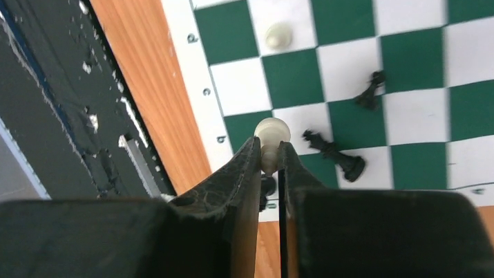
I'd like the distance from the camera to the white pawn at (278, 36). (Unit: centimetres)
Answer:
18.6 cm
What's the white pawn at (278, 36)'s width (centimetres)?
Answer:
1.6 cm
